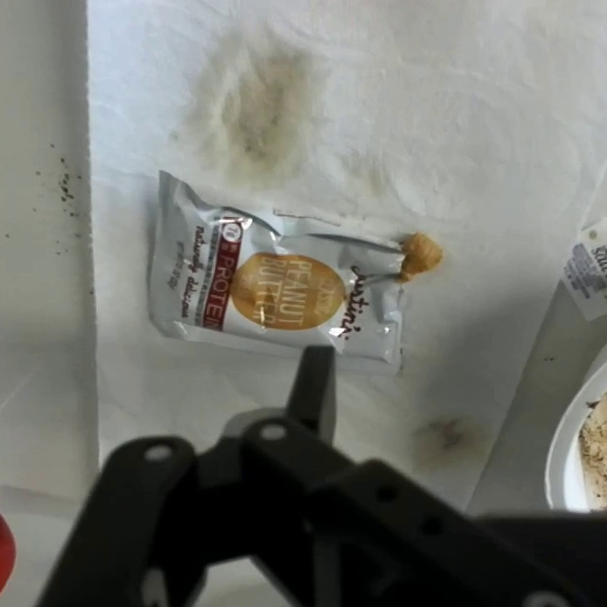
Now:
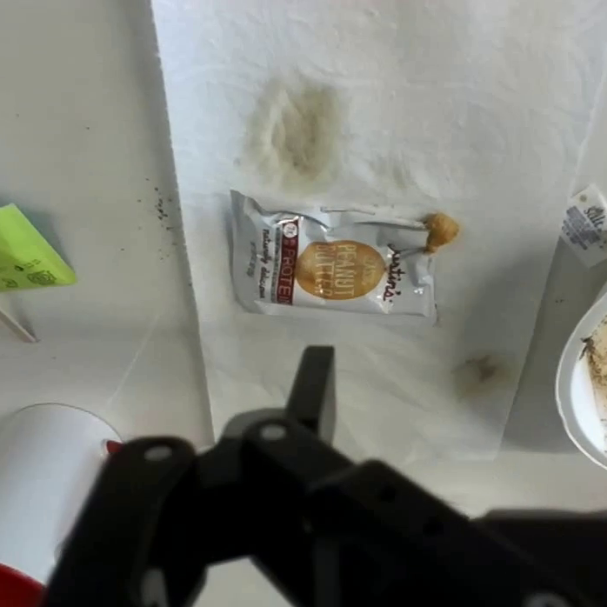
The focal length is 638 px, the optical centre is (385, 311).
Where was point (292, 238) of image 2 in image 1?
[233, 243]
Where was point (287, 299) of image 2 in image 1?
[216, 322]
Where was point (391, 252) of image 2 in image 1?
[355, 277]
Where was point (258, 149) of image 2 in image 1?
[203, 123]
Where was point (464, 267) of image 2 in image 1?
[442, 305]
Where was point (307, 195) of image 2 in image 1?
[258, 190]
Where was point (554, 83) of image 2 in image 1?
[578, 85]
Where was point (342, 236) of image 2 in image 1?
[296, 249]
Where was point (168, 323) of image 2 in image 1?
[56, 342]
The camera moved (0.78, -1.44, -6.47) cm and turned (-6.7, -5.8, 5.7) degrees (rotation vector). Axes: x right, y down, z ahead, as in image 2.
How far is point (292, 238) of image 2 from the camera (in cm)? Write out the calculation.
In image 1: (233, 243)
Lens distortion: small
With the camera's turn undone = (233, 243) rotated by (6.7, 5.8, -5.7) degrees = (288, 181)
Shift in y = 181 − 238 = -57 px
Pixels from centre = 181 − 311 = -130 px
Depth = (focal length × move down − pixels from centre × move ahead) / shift = (638 × (-1.44) − (-130) × (-6.47)) / (-57) = (-918.72 − 841.1) / (-57) = -1759.82 / (-57) = 30.9 cm
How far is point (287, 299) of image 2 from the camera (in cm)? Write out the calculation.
In image 1: (216, 322)
Lens distortion: small
With the camera's turn undone = (216, 322) rotated by (6.7, 5.8, -5.7) degrees = (281, 261)
Shift in y = 261 − 299 = -38 px
Pixels from centre = 261 − 311 = -50 px
Depth = (focal length × move down − pixels from centre × move ahead) / shift = (638 × (-1.44) − (-50) × (-6.47)) / (-38) = (-918.72 − 323.5) / (-38) = -1242.22 / (-38) = 32.7 cm
